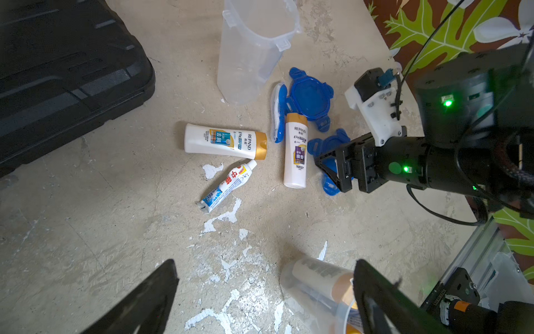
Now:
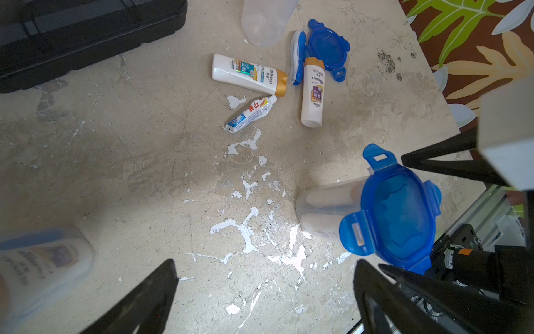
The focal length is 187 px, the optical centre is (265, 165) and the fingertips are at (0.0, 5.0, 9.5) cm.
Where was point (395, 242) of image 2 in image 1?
out of view
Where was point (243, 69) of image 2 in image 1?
[218, 139]
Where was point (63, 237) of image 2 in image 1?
out of view
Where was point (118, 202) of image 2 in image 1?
[76, 311]
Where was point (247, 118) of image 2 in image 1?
[224, 192]
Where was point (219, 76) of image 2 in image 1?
[192, 149]
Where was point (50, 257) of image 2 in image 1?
out of view
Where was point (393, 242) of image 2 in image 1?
out of view
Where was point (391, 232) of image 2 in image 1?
out of view
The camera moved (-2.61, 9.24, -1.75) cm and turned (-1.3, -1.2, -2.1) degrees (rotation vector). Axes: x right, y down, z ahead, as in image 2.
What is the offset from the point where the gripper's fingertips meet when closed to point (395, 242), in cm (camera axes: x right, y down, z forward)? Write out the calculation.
In image 1: out of view, so can't triangulate
Depth ~ 16.0 cm
Right of the camera ~ 11.1 cm
Down from the camera ~ 6.1 cm
Offset = (right, down, depth) - fingertips = (11.1, 6.1, 16.0) - (0.0, 5.0, 9.5) = (11.1, 1.1, 6.5) cm
Would the fingertips close on that exact spot? no
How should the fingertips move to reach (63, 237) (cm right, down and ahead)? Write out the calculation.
In image 1: out of view, so can't triangulate
Depth ~ 18.3 cm
Right of the camera ~ -19.7 cm
Down from the camera ~ 6.6 cm
Offset = (right, down, depth) - fingertips = (-19.7, 6.6, 18.3) - (0.0, 5.0, 9.5) = (-19.7, 1.6, 8.8) cm
Would the fingertips close on that exact spot? no
